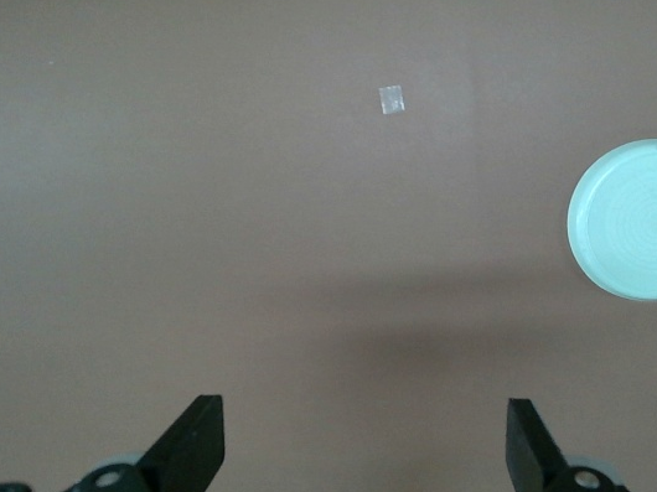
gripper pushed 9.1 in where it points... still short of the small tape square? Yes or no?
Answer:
Yes.
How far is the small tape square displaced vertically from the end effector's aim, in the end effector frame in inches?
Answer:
Up: 7 in.
